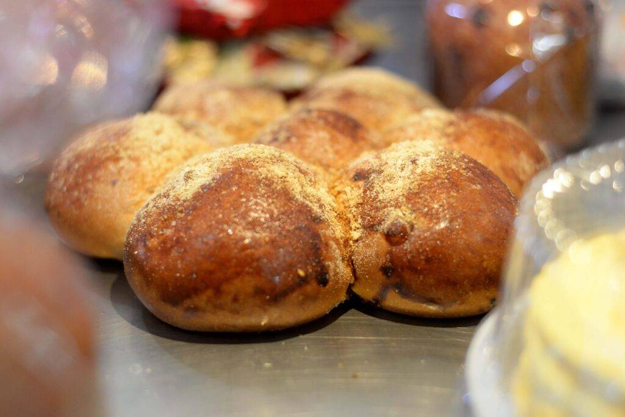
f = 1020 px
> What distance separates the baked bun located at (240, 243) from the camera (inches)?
16.3 inches
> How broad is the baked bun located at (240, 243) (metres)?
0.093 metres
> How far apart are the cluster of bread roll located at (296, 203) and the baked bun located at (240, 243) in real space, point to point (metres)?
0.032 metres
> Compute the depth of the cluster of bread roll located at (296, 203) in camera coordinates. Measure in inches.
16.9 inches
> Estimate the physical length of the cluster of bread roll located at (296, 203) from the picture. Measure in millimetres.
214 millimetres
